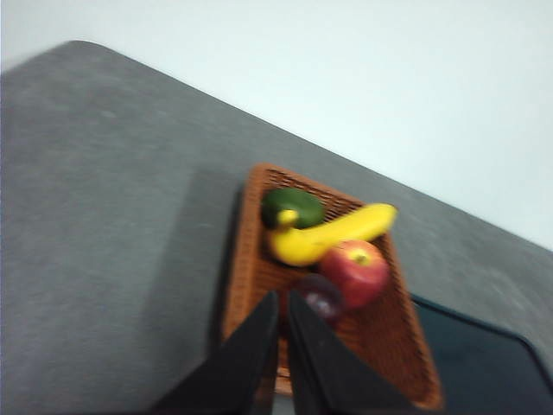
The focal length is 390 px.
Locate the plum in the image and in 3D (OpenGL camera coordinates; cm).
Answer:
[321,296], at (3.4, -7.8, -34.4)

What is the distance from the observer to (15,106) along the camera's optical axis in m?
0.458

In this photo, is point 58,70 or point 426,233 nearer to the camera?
point 58,70

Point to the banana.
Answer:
[333, 234]

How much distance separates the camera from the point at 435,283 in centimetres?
59.2

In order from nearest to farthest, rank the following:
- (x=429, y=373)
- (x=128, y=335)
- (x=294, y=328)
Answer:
1. (x=294, y=328)
2. (x=128, y=335)
3. (x=429, y=373)

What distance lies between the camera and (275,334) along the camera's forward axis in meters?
0.106

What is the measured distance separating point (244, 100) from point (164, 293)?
47.5cm

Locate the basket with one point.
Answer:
(251, 269)

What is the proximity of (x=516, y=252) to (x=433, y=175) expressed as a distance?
0.801ft

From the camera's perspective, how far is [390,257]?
1.516ft

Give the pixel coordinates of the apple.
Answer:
[356,271]

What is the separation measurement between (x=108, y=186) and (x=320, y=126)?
452mm

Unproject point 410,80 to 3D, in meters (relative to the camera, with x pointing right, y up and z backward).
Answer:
(0.230, 0.230, -0.710)

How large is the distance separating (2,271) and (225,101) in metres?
0.513

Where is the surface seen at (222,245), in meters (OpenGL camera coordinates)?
(-0.068, -0.042, -0.439)

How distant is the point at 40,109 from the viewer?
474 mm

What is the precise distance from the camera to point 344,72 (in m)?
0.703

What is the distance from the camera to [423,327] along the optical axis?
0.495m

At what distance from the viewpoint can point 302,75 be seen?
2.322 ft

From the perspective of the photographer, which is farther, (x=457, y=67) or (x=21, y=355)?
(x=457, y=67)
